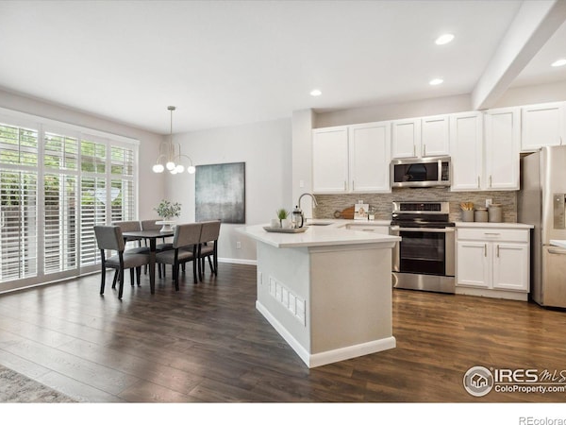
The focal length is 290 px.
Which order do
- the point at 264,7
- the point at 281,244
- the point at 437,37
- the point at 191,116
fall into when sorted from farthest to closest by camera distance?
the point at 191,116, the point at 437,37, the point at 264,7, the point at 281,244

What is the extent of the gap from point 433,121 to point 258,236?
10.6ft

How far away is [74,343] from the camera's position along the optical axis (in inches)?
95.8

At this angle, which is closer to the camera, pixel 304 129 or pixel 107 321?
pixel 107 321

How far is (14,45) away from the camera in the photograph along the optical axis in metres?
2.83

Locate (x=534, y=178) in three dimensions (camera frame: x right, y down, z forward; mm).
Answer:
(2954, -405, 3506)

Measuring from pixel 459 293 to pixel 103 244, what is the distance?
15.6 ft

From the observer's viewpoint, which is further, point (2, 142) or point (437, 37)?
point (2, 142)

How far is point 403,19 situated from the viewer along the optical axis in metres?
2.53

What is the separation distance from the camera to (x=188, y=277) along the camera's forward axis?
4.73 meters

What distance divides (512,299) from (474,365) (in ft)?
6.82

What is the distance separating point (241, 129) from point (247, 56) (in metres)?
2.78

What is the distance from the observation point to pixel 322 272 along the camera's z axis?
2.15 metres

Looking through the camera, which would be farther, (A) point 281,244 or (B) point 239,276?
(B) point 239,276

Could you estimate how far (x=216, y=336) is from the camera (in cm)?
257

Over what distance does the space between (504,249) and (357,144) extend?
236cm

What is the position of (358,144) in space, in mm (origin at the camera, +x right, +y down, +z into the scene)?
(1172, -1045, 4564)

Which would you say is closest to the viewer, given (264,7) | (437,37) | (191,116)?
(264,7)

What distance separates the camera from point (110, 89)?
3.95 meters

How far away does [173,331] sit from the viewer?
2.70 meters

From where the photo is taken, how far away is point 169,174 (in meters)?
6.64

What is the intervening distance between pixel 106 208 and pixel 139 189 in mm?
838

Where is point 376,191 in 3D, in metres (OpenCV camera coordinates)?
(1.43, -0.32, 4.49)
